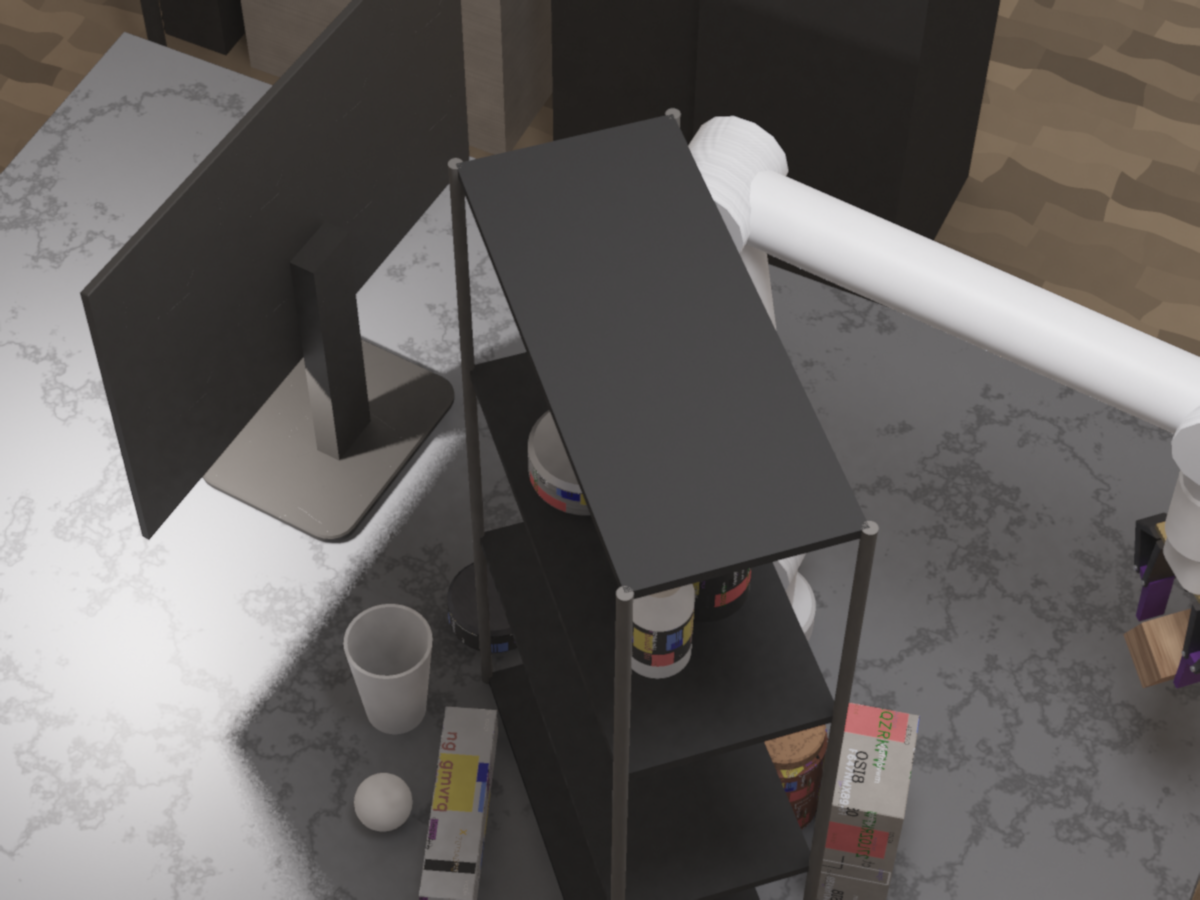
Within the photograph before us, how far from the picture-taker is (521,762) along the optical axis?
2110 millimetres

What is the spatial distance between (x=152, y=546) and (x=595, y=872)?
0.534m

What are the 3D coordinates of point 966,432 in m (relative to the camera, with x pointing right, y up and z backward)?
(0.354, 0.017, -2.341)

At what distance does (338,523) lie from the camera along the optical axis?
2.261 m

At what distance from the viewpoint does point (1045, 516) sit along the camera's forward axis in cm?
228.2

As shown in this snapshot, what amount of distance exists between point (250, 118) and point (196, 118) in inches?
26.68

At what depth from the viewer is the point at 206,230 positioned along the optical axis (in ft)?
6.383

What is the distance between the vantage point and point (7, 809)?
209.1 cm

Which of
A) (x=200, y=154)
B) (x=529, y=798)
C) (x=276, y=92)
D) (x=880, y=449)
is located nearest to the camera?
(x=276, y=92)

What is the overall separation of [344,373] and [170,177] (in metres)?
0.431

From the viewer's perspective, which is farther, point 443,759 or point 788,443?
point 443,759

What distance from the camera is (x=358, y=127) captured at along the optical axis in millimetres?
2111

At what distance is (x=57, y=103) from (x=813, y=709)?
2.603 metres

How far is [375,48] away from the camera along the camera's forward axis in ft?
6.818

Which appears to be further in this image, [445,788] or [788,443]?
[445,788]

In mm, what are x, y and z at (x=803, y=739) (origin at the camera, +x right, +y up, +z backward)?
(167, -237, -1986)

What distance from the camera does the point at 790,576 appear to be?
2063 mm
